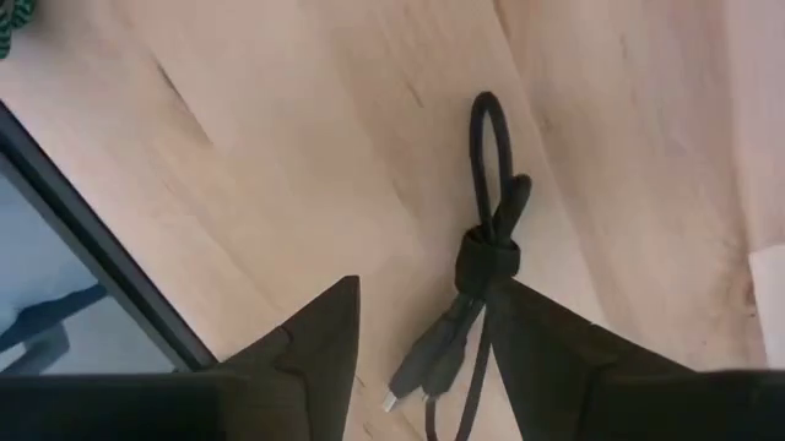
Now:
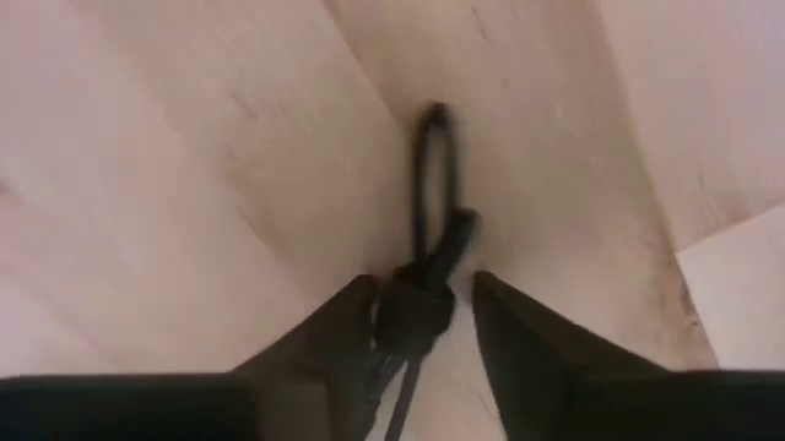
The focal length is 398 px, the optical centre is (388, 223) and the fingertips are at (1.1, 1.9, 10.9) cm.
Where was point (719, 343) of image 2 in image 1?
[769, 334]
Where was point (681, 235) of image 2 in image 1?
[757, 239]
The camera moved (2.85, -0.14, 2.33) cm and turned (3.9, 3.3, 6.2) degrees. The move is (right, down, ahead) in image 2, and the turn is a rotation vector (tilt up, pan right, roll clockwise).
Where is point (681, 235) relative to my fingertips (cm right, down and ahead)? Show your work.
Match in image 1: (757, 239)
Lens distortion: small
Corrected for the turn = (757, 239) rotated by (-3.9, -3.3, -6.2) degrees = (718, 228)
Shift in x = 718 − 681 = 37 px
Pixels from centre = 718 − 388 = 330 px
Depth = (focal length × move right − pixels from centre × move ahead) ÷ shift = (398 × 2.85 − 330 × 2.33) ÷ 37 = (1134.3 − 768.9) ÷ 37 = 365.4 ÷ 37 = 9.9 cm
Right of the camera = (x − centre x) × depth ÷ focal length = (681 − 388) × 9.9 ÷ 398 = 7.3 cm
Down from the camera = (y − centre y) × depth ÷ focal length = (235 − 223) × 9.9 ÷ 398 = 0.3 cm
Offset = (right, down, depth) − fingertips = (7.3, 0.3, 9.9) − (1.1, 1.9, 10.9) = (6.2, -1.6, -1.0) cm
If I closed now, would that point be between the fingertips? no
